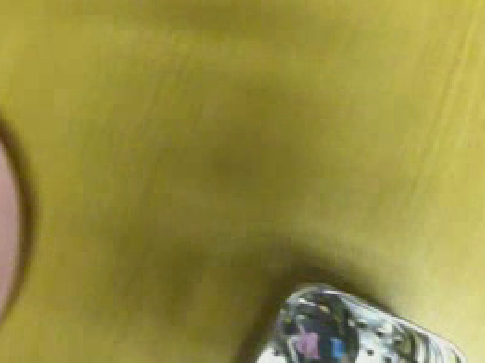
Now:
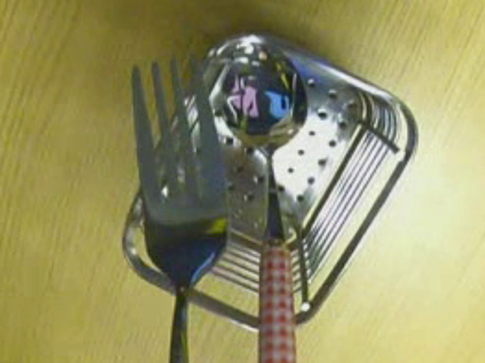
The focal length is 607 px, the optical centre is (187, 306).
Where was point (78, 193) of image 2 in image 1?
out of view
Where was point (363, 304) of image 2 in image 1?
out of view
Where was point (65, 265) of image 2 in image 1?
out of view
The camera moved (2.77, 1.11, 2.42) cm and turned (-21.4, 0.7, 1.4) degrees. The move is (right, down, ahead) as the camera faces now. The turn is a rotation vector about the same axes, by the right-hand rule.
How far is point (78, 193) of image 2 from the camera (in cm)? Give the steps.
In image 1: out of view, so can't triangulate
Depth ≈ 30.7 cm
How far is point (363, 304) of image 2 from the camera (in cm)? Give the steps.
In image 1: out of view, so can't triangulate
Depth ≈ 31.2 cm
